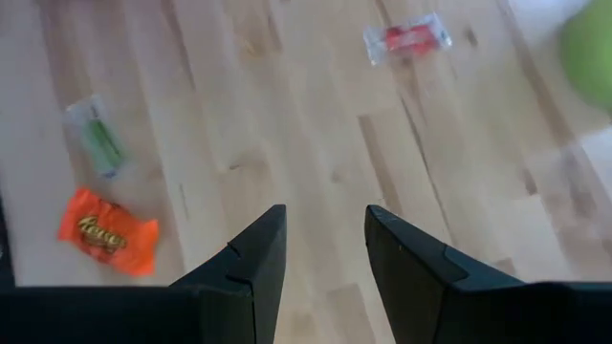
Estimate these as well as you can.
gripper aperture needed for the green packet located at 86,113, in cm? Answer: The green packet located at 86,113: about 2.8 centimeters.
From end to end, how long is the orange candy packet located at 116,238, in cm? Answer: Maybe 7.8 centimeters.
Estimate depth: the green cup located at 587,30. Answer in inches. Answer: It's 10.1 inches away.
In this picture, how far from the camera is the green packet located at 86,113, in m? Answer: The camera is 0.276 meters from the green packet located at 86,113.
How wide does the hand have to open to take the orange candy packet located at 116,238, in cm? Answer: Best guess: 4.6 centimeters.
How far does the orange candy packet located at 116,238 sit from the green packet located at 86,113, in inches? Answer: 4.7 inches
